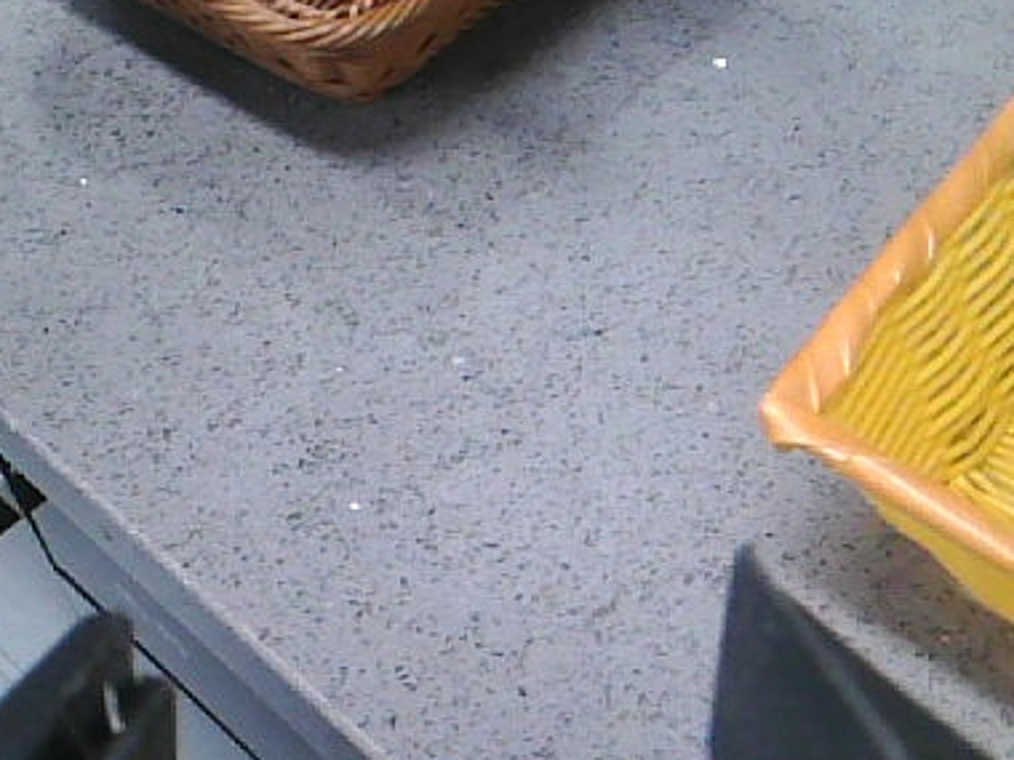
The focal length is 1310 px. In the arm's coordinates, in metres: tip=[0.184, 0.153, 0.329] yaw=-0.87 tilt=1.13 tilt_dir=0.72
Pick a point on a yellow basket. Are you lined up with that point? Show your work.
Yellow basket: pixel (1004, 401)
Spot straight below the gripper: below the image
Gap right in the image ≈ 0.154 m
Gap up in the image ≈ 0.188 m
Image right, in the arm's axes = (cos(yaw), sin(yaw)) = (cos(-0.87), sin(-0.87)) = (0.645, -0.764)
Image up, in the arm's axes = (-sin(yaw), cos(yaw)) = (0.764, 0.645)
Move = gap right × image right + gap up × image up = 0.154 × (0.645, -0.764) + 0.188 × (0.764, 0.645) = (0.243, 0.004) m
Target = tip + move = (0.184, 0.153) + (0.243, 0.004) = (0.427, 0.157) m
Distance to move = √(0.243² + 0.004²) = 0.243 m
Lined up (within 0.02 m)? 0.243 ≥ 0.02, so no
